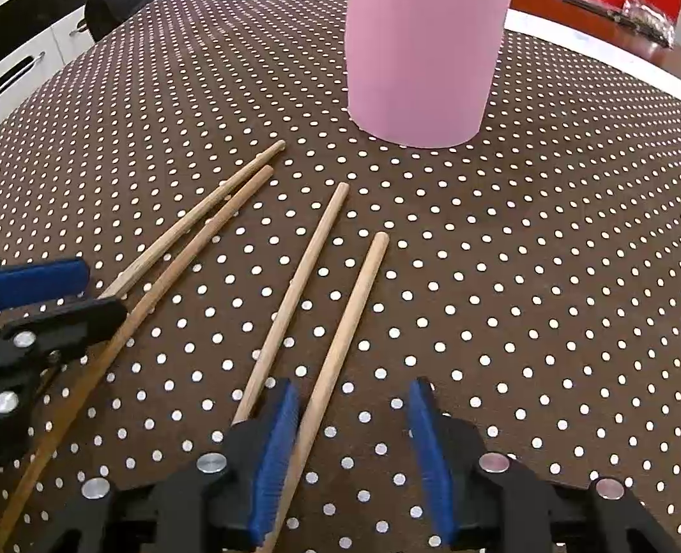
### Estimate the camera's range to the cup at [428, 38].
Roughly 14.8 cm.

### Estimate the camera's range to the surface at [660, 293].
Roughly 14.3 cm.

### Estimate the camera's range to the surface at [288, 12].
Roughly 33.7 cm.

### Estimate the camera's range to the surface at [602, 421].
Roughly 11.4 cm.

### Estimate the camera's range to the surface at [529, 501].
Roughly 5.9 cm.

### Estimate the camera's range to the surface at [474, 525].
Roughly 5.9 cm.

